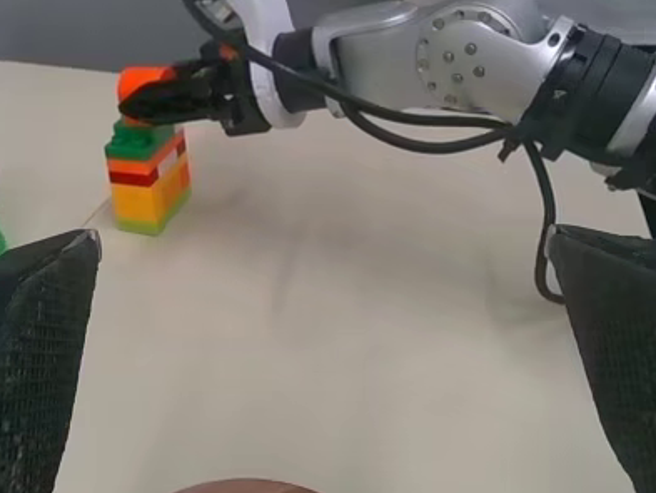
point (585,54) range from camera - 30.2 cm.
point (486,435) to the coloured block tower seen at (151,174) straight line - 24.8 cm.
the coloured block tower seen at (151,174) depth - 41.4 cm.
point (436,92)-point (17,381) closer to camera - Point (17,381).
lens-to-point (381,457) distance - 30.6 cm.
